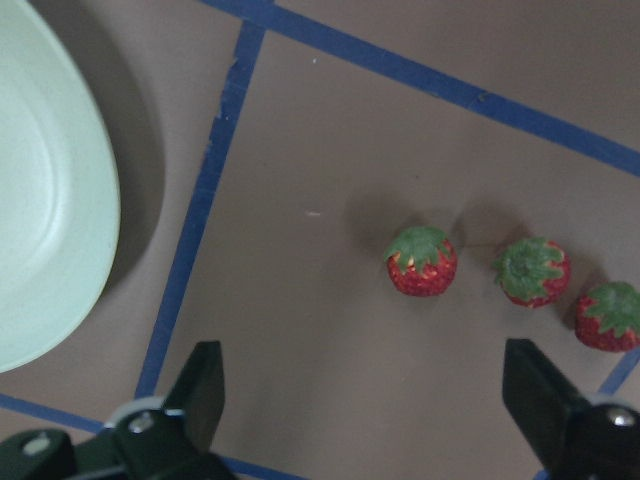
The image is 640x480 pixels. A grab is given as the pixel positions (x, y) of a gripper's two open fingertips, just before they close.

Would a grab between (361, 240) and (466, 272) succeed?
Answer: Yes

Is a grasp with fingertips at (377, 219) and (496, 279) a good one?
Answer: No

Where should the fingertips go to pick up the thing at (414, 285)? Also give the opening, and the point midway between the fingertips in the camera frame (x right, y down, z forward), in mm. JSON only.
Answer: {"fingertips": [[364, 276], [470, 229]], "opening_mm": 54, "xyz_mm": [41, 7, 219]}

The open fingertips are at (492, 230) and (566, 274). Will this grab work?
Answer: Yes

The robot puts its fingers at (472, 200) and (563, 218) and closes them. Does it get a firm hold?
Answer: No

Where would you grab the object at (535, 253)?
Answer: [[487, 329], [562, 185]]

